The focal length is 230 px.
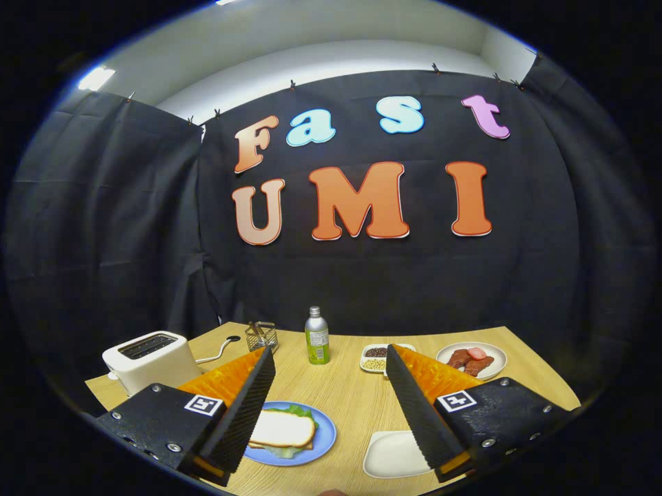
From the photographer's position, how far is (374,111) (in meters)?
0.78

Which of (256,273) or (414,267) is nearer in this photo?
(414,267)

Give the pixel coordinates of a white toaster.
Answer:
(151, 360)

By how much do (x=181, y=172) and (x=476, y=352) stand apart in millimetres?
1619

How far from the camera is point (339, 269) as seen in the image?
0.86m

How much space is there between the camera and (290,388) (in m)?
0.43

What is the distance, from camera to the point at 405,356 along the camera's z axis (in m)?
0.12

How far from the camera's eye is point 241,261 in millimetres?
1058

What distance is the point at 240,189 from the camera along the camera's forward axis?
103.1 cm

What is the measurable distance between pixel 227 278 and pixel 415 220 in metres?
0.99

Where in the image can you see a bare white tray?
(392, 455)

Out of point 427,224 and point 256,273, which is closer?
point 427,224

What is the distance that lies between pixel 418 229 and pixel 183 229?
1.16 meters

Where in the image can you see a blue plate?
(323,437)

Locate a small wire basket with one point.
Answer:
[261, 335]

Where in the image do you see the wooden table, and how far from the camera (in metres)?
(352, 392), 0.407 metres

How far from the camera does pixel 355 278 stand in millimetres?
838

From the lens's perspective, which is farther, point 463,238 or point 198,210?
point 198,210

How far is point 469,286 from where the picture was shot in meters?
0.69

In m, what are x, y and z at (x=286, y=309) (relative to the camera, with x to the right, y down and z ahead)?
(-0.203, 0.321, 0.981)

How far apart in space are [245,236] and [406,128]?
0.91 m

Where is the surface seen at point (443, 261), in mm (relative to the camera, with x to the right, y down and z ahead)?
(391, 51, 722)
